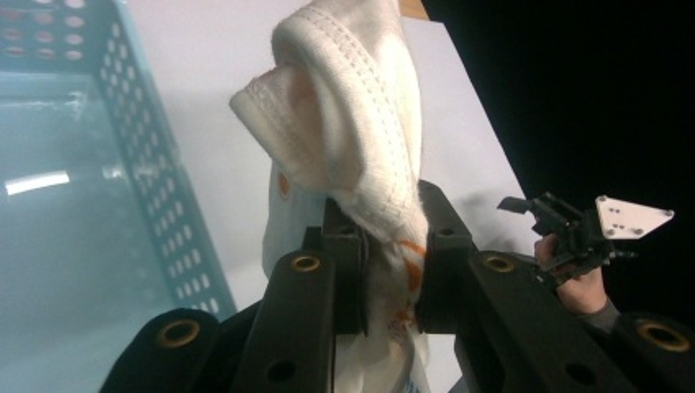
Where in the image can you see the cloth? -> 349,123
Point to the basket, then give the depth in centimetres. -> 154,187, 23 centimetres
